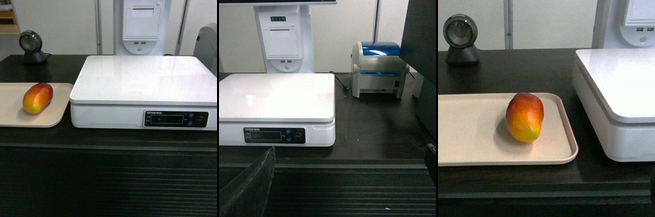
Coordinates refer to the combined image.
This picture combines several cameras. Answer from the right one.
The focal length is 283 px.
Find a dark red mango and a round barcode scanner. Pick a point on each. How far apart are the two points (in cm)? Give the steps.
Dark red mango: pixel (524, 117), depth: about 44.1 cm
Round barcode scanner: pixel (460, 40), depth: about 75.8 cm
Gap in the image plane: about 25.5 cm
Depth gap = 75.8 - 44.1 = 31.7 cm
Straight-line distance = sqrt(gap in the image plane^2 + depth gap^2) = sqrt(25.5^2 + 31.7^2) = 40.7 cm
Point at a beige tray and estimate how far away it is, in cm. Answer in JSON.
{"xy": [453, 138], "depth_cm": 48.2}
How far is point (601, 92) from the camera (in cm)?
42.7
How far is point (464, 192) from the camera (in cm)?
39.1
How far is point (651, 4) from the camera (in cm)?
59.2
